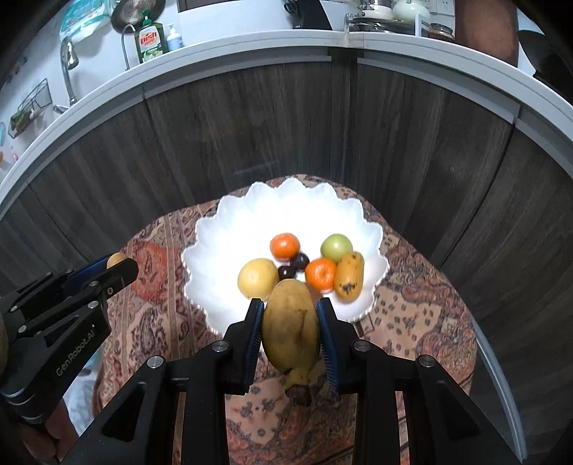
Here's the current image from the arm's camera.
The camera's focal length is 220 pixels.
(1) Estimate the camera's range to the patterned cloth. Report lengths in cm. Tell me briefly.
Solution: About 29.5 centimeters from the camera.
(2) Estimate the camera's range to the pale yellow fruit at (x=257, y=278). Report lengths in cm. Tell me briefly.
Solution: About 27.7 centimeters from the camera.
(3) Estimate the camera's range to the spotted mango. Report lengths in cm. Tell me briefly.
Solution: About 25.5 centimeters from the camera.
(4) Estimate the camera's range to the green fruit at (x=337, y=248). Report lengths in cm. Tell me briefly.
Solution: About 30.4 centimeters from the camera.
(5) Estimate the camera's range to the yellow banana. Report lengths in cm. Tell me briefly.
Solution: About 9.7 centimeters from the camera.
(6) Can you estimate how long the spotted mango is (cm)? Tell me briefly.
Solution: It's about 6.5 centimeters long.
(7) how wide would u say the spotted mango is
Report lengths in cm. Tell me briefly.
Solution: 3.6 centimeters wide.
